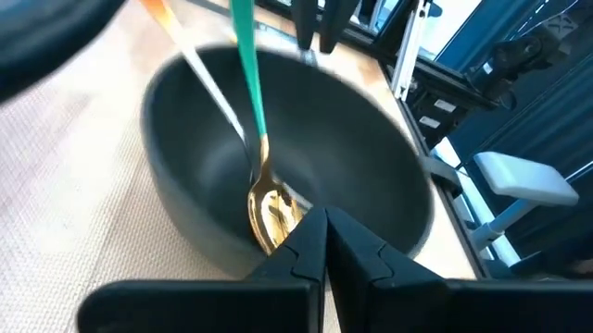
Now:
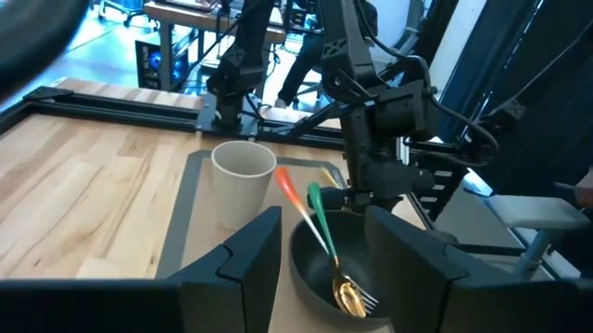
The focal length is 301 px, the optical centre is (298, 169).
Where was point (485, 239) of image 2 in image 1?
hidden
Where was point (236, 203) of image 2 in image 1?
out of view
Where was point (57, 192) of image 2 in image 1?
out of view
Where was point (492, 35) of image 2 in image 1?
out of view
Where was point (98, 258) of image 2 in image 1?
out of view
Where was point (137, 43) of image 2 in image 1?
out of view
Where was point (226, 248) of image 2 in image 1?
on the gripper
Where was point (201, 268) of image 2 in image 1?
on the gripper
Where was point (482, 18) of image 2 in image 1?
out of view
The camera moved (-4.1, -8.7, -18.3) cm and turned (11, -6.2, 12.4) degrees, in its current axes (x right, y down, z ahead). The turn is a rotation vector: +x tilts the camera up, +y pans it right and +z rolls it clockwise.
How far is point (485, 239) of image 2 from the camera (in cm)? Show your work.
Same point in image 1: hidden, so can't triangulate
Estimated depth ~ 191.3 cm
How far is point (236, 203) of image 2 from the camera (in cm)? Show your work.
Same point in image 1: out of view, so can't triangulate
Estimated depth ~ 39.2 cm
